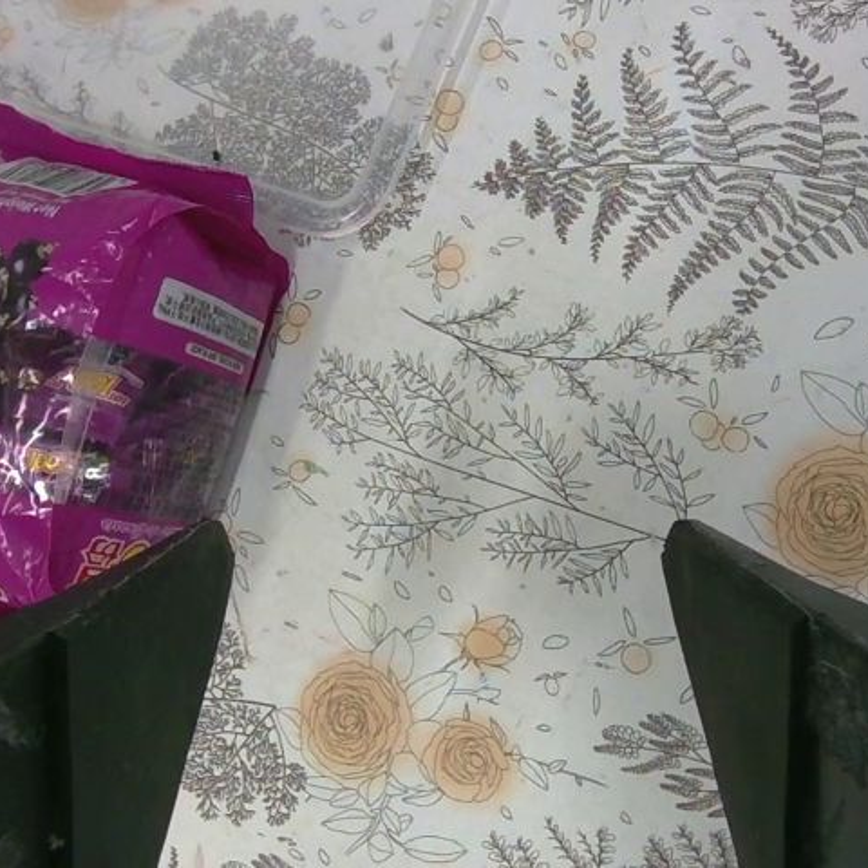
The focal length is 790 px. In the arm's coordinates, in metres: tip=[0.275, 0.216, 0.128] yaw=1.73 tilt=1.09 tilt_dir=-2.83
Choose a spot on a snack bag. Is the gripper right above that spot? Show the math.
Snack bag: at (4, 451)
Where the gripper would land: (544, 562)
Offset right in the picture ≈ -0.146 m
Offset up in the picture ≈ 0.031 m
Picture right, in the arm's axes = (cos(yaw), sin(yaw)) = (cos(1.73), sin(1.73)) = (-0.159, 0.987)
Picture up, in the arm's axes = (-sin(yaw), cos(yaw)) = (-0.987, -0.159)
Move = offset right × picture right + offset up × picture up = -0.146 × (-0.159, 0.987) + 0.031 × (-0.987, -0.159) = (-0.007, -0.149) m
Goal = tip + move = (0.275, 0.216) + (-0.007, -0.149) = (0.268, 0.067) m
Distance to move = √((-0.007)² + (-0.149)²) = 0.149 m
Lined up (within 0.02 m)? 0.149 ≥ 0.02, so no
